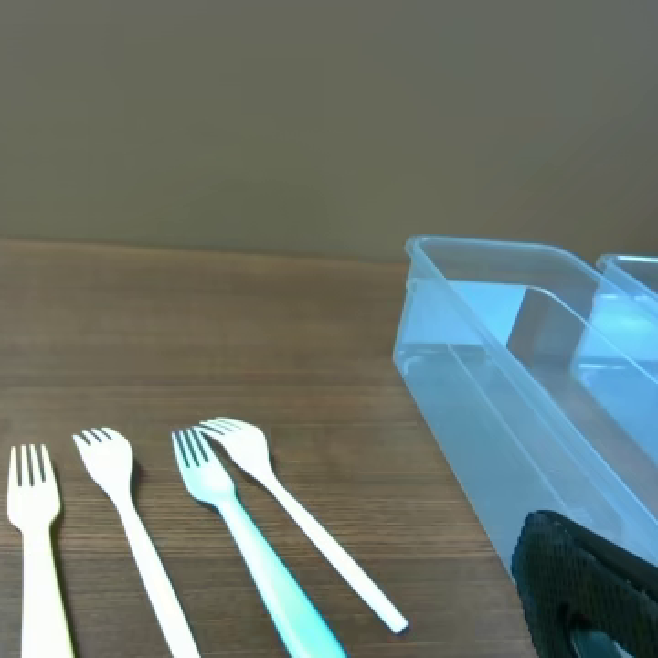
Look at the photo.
How far are the pincers' tips from the fork at (304,622)?
Answer: ~196 millimetres
